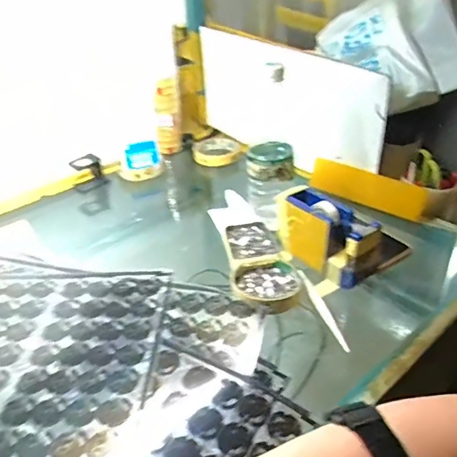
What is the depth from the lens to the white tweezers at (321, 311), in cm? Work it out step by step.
Edges: (297, 269), (349, 352)
Real span across the line of sight ≈ 10.9 cm
Apparent span = sqrt((349 - 297)^2 + (352 - 269)^2) = 98 px
Focal length ≈ 470 px
Depth = focal length * real span / apparent span = 470 * 10.9 / 98 = 52.3 cm
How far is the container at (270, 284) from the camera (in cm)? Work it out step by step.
Edges: (231, 286), (302, 286)
Real span across the line of sight ≈ 8.3 cm
Apparent span = 302 - 231 = 71 px
Depth = focal length * real span / apparent span = 470 * 8.3 / 71 = 54.9 cm
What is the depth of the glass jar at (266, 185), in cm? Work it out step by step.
Edges: (269, 141), (274, 231)
Real span across the line of sight ≈ 12.5 cm
Apparent span = sqrt((274 - 269)^2 + (231 - 141)^2) = 90 px
Depth = focal length * real span / apparent span = 470 * 12.5 / 90 = 65.3 cm
